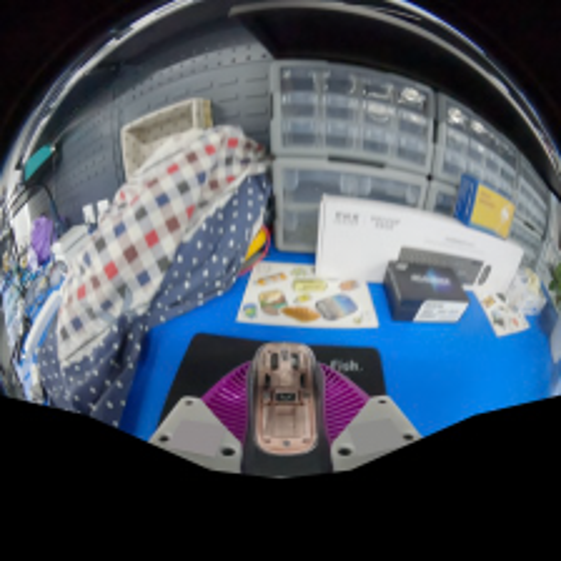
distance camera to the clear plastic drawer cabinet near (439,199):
31 centimetres
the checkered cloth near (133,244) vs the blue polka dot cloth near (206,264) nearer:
the checkered cloth
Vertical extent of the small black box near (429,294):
5 centimetres
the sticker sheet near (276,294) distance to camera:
36 centimetres
